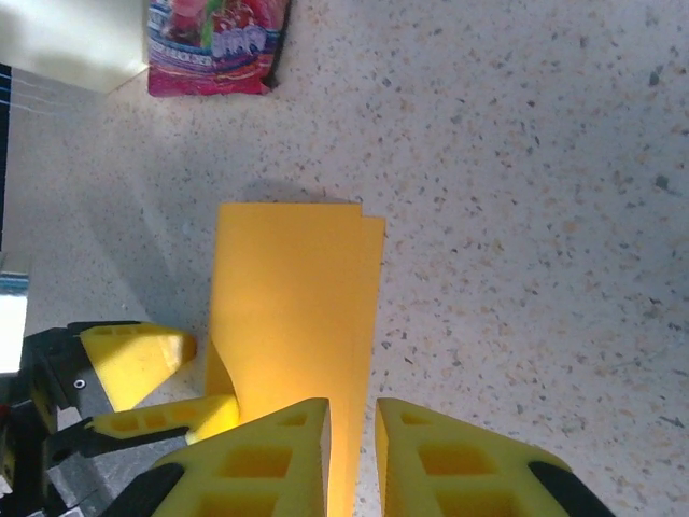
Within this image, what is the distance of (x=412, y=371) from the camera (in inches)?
6.71

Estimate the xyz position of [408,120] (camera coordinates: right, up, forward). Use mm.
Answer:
(26, 60, 176)

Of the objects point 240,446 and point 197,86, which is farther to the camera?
point 197,86

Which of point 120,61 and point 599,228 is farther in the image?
point 120,61

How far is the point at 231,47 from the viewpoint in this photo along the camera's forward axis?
0.224 metres

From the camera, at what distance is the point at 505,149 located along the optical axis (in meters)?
0.151

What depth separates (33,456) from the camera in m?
0.182

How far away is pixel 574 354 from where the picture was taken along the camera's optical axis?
13.4cm

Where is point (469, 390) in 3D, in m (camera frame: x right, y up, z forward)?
(0.046, -0.047, 0.155)

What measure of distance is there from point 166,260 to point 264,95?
13.5cm

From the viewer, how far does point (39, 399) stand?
194mm

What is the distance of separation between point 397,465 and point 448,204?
0.119m

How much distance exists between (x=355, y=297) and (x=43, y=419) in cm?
14.9

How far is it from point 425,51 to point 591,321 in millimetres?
122

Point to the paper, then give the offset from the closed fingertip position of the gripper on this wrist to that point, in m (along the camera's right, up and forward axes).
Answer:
(296,291), offset (-0.025, 0.021, 0.106)

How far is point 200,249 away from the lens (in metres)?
0.268

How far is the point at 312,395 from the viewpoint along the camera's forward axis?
19.6cm

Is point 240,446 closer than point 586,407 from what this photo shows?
Yes
